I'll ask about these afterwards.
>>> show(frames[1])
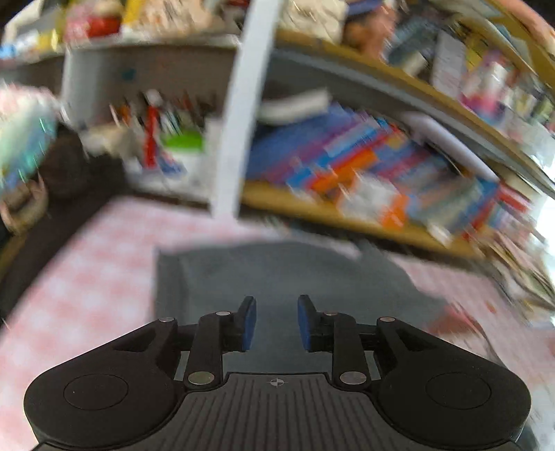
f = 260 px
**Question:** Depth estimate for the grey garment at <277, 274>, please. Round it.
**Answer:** 0.36 metres.

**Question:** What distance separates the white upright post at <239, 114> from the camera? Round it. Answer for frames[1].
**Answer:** 0.36 metres.

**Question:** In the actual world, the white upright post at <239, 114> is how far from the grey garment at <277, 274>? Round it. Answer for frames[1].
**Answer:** 0.24 metres.

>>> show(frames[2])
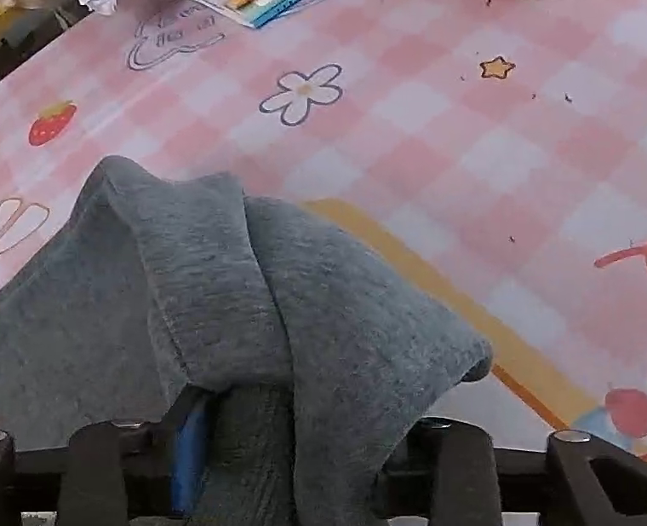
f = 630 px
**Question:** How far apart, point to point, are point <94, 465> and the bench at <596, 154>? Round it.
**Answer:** 0.21 metres.

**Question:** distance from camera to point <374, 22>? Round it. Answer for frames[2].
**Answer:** 0.32 metres.

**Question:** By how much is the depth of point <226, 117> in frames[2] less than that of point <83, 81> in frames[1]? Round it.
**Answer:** 0.07 metres.

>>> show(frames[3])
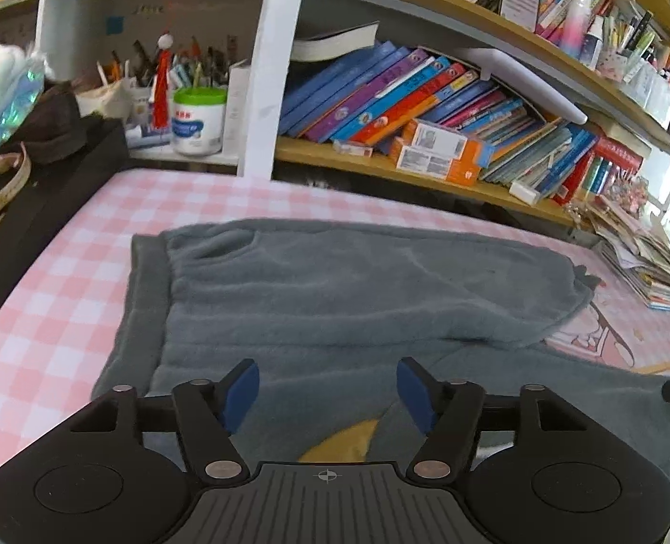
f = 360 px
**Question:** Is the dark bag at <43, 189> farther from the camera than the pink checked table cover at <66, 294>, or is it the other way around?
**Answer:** The dark bag.

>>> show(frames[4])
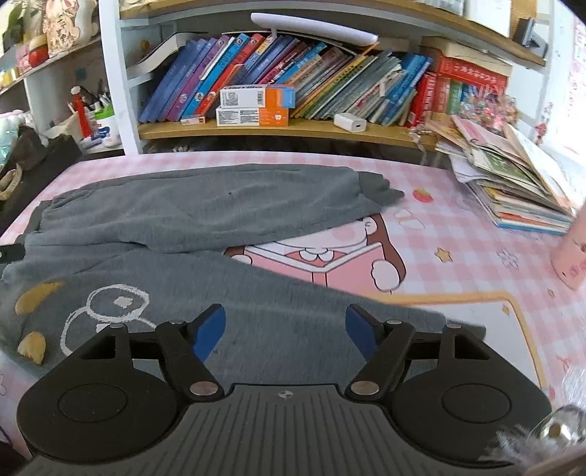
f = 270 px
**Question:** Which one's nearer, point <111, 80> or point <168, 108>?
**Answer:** Point <111, 80>.

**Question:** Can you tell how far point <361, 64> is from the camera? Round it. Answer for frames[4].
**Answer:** 0.46 metres.

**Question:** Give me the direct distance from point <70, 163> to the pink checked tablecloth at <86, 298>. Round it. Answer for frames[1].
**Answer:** 0.21 metres.

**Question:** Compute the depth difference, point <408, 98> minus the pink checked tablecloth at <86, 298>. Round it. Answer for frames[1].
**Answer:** 0.20 metres.

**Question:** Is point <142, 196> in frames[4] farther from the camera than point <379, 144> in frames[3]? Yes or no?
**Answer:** No.

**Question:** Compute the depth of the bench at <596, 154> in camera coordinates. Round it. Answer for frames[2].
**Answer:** 0.23 metres.

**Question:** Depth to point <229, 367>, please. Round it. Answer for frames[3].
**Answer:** 0.21 metres.

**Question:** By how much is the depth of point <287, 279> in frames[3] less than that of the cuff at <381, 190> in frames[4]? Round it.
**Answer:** 0.09 metres.

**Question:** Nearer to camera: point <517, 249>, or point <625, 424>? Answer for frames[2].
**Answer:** Point <625, 424>.

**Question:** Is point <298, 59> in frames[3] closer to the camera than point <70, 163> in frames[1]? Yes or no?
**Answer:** No.

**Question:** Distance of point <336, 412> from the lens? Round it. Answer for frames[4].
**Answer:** 0.05 metres.

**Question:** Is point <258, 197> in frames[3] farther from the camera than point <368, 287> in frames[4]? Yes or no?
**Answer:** Yes.

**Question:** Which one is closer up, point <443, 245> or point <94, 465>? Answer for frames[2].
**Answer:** Point <94, 465>.

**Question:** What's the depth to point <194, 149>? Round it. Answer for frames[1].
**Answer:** 0.45 metres.

